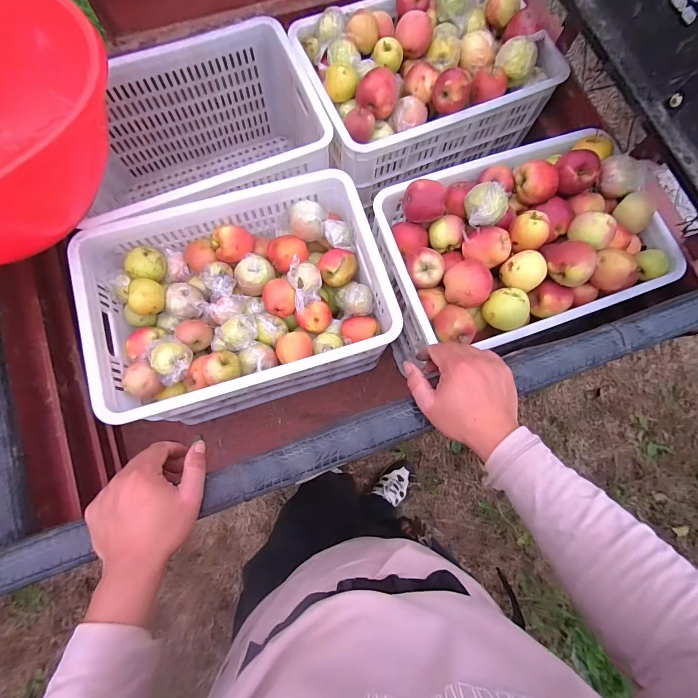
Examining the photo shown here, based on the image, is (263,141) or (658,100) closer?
(658,100)

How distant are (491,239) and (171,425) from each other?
81.4 cm

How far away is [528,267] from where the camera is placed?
624 mm

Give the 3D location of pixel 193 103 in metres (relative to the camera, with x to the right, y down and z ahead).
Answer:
(-0.364, -0.574, 0.845)

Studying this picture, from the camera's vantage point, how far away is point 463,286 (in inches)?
24.55

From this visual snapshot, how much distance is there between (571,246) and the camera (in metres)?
0.634

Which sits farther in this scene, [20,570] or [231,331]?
[231,331]

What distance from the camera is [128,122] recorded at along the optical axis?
820 millimetres

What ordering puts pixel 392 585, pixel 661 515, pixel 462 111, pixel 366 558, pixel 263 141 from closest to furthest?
pixel 392 585 → pixel 366 558 → pixel 462 111 → pixel 263 141 → pixel 661 515

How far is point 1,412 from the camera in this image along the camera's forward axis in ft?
1.845

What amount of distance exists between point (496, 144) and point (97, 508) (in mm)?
1051

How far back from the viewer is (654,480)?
1284mm

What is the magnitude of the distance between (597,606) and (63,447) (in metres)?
0.837

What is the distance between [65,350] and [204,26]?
2.422 ft

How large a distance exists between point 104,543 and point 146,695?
14.1 cm

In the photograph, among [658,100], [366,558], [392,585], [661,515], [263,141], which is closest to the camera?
[392,585]

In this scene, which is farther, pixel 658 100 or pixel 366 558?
pixel 658 100

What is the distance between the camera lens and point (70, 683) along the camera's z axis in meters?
0.295

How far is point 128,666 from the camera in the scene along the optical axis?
1.024ft

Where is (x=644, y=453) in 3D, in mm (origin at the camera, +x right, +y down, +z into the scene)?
(1082, 381, 1321)

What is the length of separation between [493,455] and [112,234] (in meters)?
0.721

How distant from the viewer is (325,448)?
1.404 ft

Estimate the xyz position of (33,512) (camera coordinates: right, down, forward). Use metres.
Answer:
(-0.495, 0.256, 0.567)
